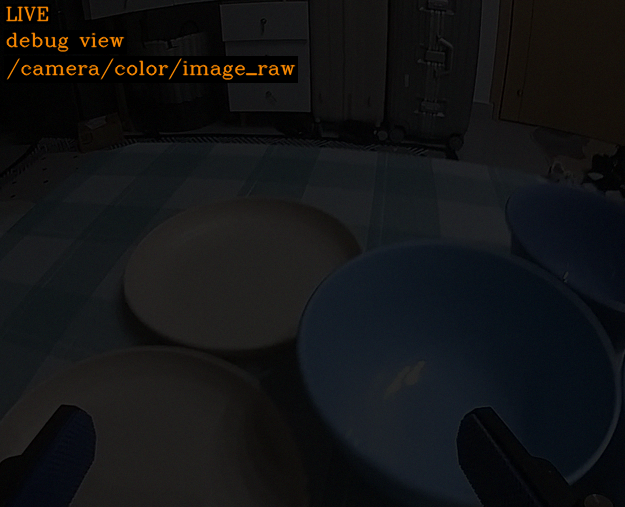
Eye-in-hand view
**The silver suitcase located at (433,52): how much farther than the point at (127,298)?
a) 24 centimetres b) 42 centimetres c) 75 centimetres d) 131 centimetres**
d) 131 centimetres

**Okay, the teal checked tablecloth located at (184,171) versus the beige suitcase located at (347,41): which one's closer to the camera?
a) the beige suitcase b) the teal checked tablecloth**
b) the teal checked tablecloth

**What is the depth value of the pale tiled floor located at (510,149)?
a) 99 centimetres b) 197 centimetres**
b) 197 centimetres

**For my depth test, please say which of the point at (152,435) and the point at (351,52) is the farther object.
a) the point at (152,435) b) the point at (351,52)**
b) the point at (351,52)

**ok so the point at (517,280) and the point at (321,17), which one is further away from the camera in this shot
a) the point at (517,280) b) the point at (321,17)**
b) the point at (321,17)

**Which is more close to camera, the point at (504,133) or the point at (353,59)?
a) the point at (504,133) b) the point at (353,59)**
b) the point at (353,59)

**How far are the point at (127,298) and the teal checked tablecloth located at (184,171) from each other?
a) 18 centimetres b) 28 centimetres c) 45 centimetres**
b) 28 centimetres

